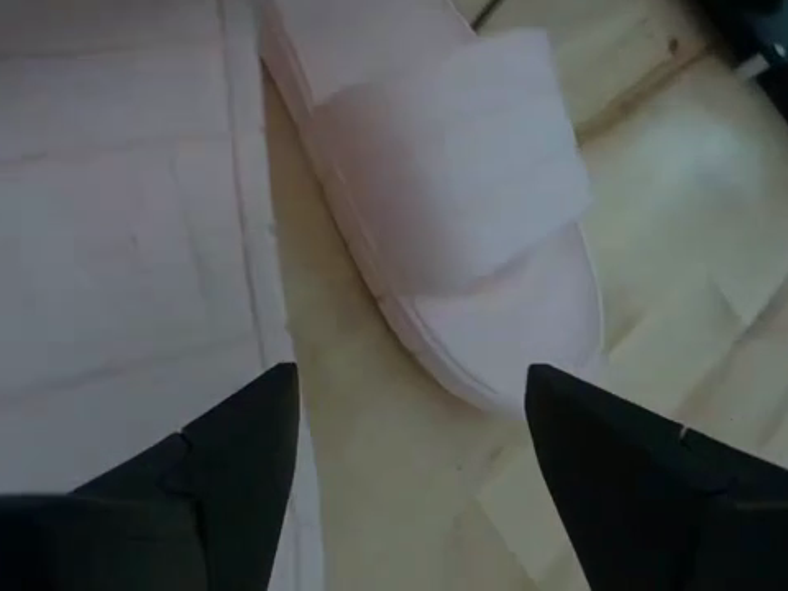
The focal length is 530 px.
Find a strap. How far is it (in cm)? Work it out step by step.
Pixel: (445, 146)
Endpoints: (421, 71), (494, 272)
Size in the image = sqrt((494 - 421)^2 + (272 - 71)^2) = 214 px
Physical size ≈ 7.0 cm
Depth = focal length * physical size / size in the image = 530 * 7.0 / 214 = 17.3 cm
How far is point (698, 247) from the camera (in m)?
0.308
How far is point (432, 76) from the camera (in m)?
0.174
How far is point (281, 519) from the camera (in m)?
0.092
